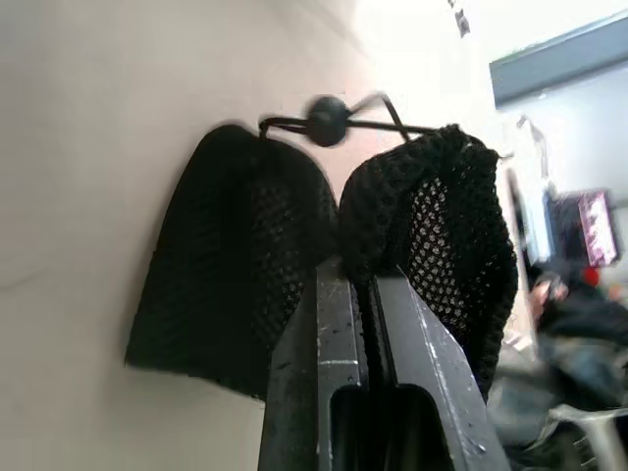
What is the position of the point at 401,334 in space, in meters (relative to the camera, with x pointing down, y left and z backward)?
(0.016, -0.015, -0.065)

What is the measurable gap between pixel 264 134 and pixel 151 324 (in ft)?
0.32

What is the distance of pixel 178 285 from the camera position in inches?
4.88

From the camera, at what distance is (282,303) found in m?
0.12

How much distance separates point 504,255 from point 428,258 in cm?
2.3

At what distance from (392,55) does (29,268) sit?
307mm

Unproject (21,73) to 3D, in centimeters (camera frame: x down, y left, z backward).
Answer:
(-4.4, 7.8, -10.2)

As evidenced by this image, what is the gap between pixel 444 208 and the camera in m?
0.10

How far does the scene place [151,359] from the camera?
116 mm

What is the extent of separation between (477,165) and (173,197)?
0.10 metres

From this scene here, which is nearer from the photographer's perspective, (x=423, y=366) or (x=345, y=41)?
(x=423, y=366)

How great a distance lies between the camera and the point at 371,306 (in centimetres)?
7.3

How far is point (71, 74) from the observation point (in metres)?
0.11

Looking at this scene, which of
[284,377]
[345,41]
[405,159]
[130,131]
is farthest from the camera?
[345,41]

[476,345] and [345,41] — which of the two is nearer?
[476,345]

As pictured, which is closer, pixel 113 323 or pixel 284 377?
pixel 284 377

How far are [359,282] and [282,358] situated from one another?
26 mm

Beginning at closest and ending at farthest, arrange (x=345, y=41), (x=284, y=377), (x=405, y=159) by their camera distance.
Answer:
(x=284, y=377), (x=405, y=159), (x=345, y=41)

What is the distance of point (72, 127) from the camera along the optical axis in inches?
4.34

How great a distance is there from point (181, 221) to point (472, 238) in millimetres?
93

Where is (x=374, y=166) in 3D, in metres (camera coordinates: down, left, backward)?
(-0.018, -0.016, -0.098)

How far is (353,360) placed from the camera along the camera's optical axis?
61 mm

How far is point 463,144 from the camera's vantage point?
10.8 cm
